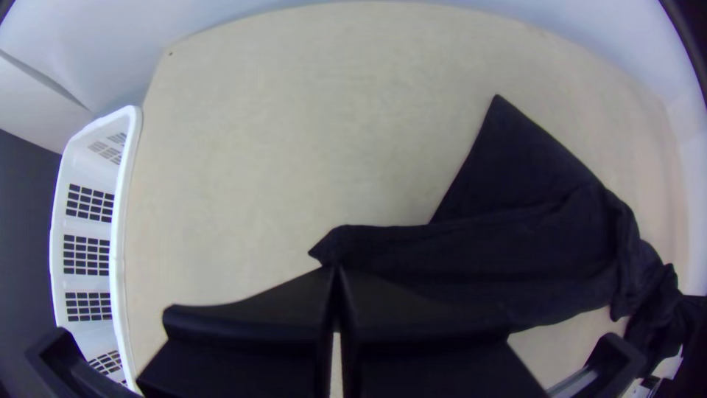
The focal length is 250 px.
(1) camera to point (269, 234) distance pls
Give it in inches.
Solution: 8.7
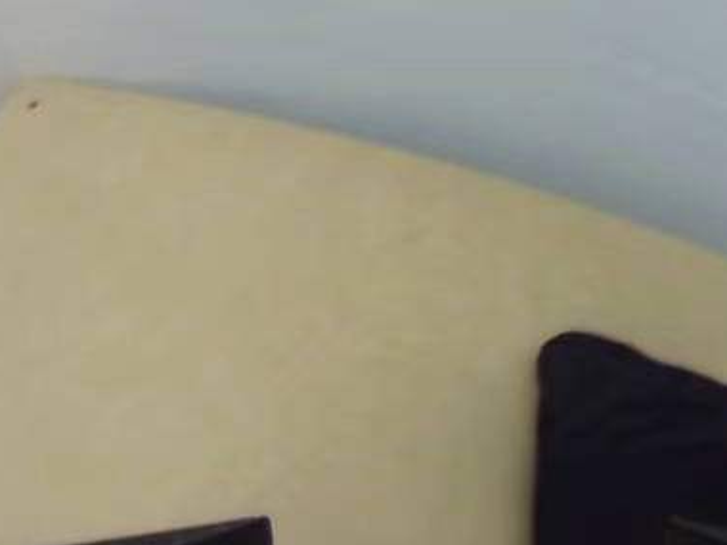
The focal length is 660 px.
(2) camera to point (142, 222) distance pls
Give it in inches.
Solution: 15.1
